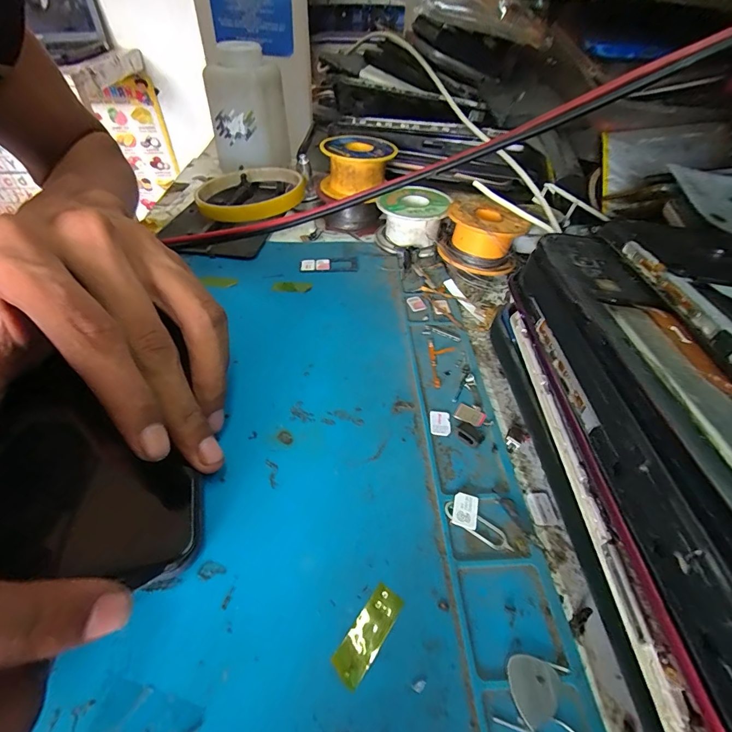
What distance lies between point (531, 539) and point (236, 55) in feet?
1.289

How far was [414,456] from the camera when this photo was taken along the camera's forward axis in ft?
0.519

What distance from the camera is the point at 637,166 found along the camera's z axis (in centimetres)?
26.7

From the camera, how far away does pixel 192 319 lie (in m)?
0.145

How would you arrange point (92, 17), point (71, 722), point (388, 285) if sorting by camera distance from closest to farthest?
point (71, 722) → point (388, 285) → point (92, 17)

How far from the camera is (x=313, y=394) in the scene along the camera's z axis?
0.595 feet

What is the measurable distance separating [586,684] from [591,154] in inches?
13.08

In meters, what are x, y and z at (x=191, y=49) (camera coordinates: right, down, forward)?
(-0.491, -0.889, 1.075)

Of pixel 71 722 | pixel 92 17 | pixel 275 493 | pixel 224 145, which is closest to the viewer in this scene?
pixel 71 722

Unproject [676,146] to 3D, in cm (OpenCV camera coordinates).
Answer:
(21.5, -15.2, 26.5)

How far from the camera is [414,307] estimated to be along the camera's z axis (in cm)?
23.0

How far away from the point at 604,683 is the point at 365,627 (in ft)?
0.231

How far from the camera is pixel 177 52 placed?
1.082 m

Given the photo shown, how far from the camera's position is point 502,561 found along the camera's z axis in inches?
5.16

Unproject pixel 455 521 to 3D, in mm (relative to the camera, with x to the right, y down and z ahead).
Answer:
(33, 57, 139)

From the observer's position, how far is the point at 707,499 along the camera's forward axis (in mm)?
76

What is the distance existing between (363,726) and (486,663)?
0.038m

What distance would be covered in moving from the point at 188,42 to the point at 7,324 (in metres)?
1.335

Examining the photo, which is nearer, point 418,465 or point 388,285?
point 418,465

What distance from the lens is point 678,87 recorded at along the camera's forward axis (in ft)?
0.788

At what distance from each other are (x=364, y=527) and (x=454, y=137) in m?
0.283

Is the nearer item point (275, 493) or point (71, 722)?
point (71, 722)

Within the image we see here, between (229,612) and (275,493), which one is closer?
(229,612)
